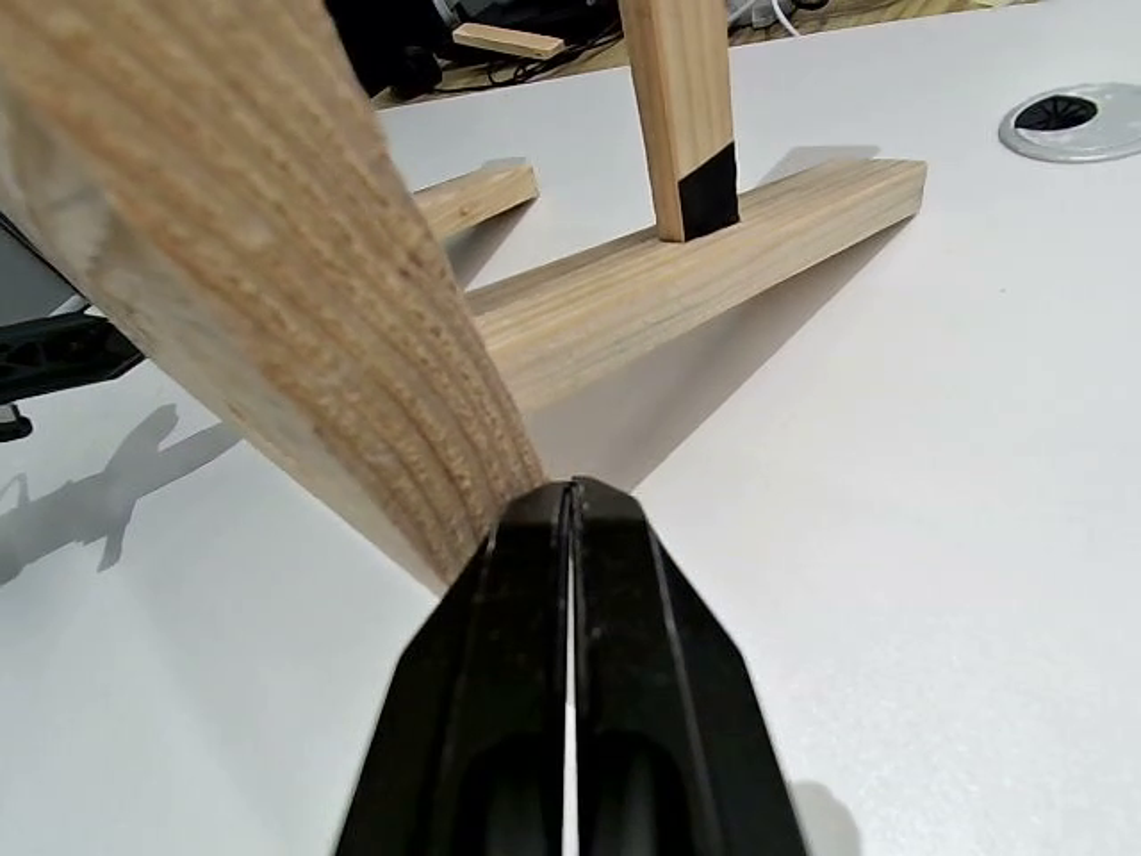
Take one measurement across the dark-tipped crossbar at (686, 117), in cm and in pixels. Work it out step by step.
Real span: about 2.6 cm
Edges: (641, 122), (731, 113)
Span in pixels = sqrt((731 - 641)^2 + (122 - 113)^2) = 90 px
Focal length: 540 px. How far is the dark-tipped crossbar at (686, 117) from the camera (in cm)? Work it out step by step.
Distance = focal length * real span / span in pixels = 540 * 2.6 / 90 = 15.6 cm
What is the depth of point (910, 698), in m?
0.12
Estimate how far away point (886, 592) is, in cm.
13.6
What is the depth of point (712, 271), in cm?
15.9
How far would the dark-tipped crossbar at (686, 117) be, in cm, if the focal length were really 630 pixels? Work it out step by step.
Distance = focal length * real span / span in pixels = 630 * 2.6 / 90 = 18.2 cm
